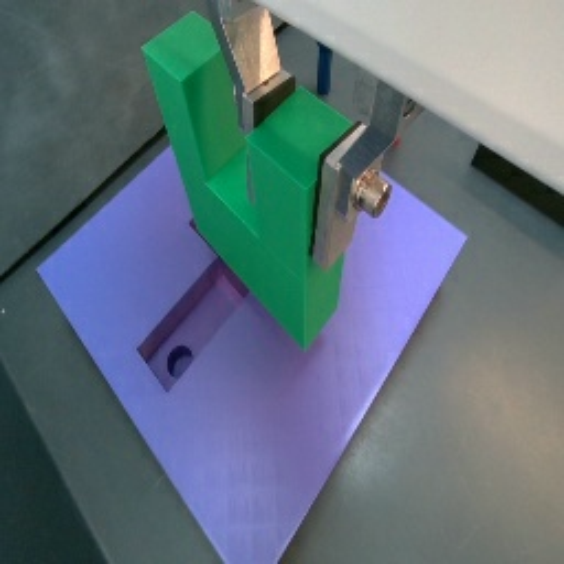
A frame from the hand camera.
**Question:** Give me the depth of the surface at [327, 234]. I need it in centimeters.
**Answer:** 12.4 centimeters

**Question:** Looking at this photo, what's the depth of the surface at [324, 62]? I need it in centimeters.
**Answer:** 37.9 centimeters

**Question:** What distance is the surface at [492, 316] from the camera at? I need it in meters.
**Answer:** 0.288 meters

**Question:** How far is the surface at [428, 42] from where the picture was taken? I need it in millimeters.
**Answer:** 64 millimeters

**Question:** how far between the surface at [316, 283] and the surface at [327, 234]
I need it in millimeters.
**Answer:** 38 millimeters

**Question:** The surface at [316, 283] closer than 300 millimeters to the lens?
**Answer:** Yes

